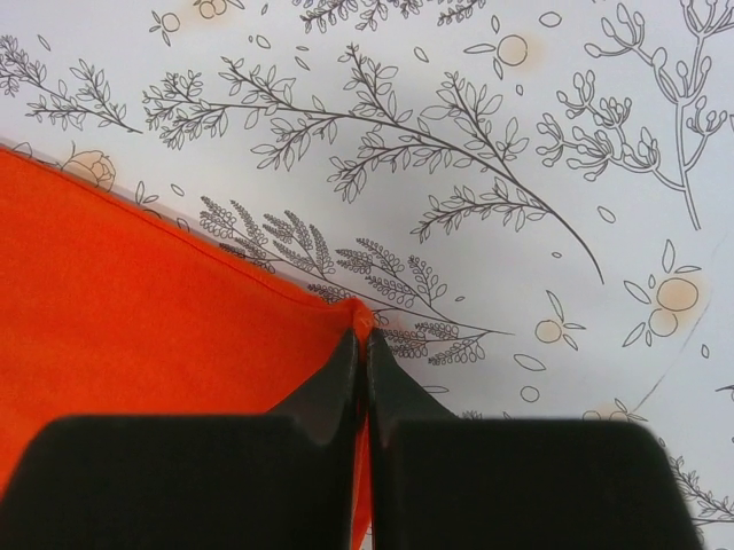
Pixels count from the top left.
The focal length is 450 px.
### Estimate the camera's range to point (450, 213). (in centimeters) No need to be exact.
15 cm

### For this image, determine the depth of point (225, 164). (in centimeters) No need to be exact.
15 cm

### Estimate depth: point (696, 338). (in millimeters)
147 mm

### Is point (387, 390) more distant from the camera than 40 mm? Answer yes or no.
yes

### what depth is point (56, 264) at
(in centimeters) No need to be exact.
16 cm

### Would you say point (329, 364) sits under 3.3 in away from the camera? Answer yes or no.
no

